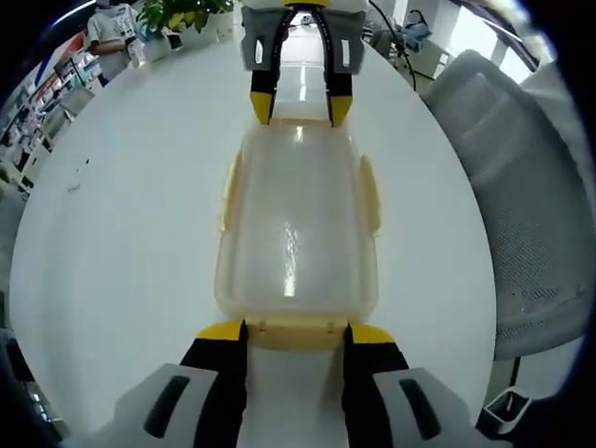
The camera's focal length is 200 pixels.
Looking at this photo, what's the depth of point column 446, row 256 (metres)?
0.143 metres
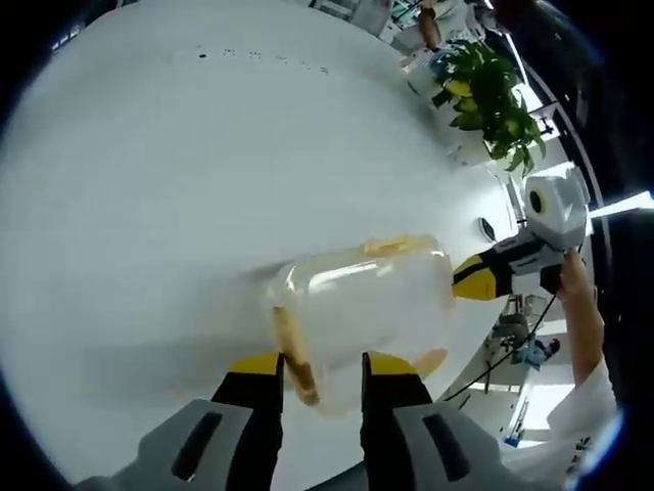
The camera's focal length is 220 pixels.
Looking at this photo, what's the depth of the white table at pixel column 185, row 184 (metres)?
0.154 metres
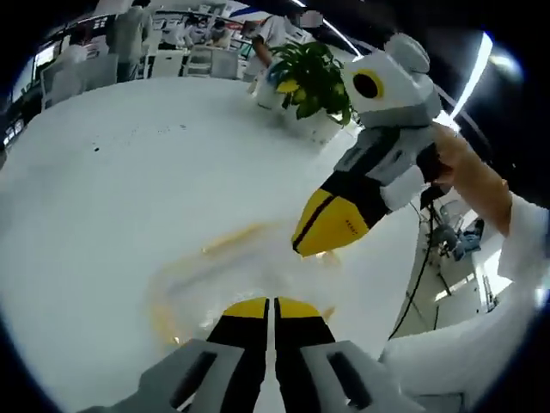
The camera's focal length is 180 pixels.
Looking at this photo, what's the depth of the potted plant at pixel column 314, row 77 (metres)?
0.389 metres
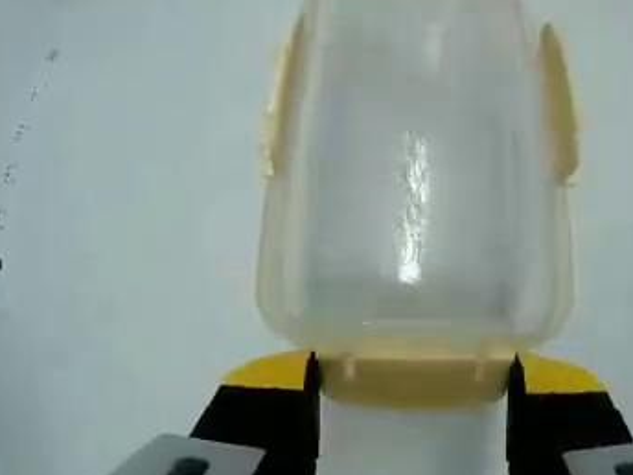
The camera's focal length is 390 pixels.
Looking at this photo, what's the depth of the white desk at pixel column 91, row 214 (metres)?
0.262 metres
